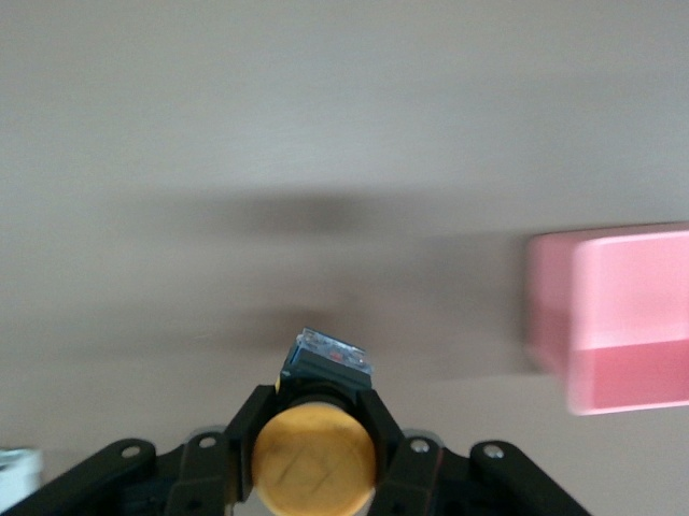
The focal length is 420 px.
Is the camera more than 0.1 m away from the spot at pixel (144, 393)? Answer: Yes
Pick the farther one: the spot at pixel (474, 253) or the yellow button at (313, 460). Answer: The spot at pixel (474, 253) is more distant.
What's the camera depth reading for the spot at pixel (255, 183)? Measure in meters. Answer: Roughly 0.285 m from the viewpoint.
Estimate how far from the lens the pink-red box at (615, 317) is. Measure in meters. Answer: I'd say 0.315 m.
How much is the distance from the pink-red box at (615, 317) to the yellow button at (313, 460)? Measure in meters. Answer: About 0.286 m.
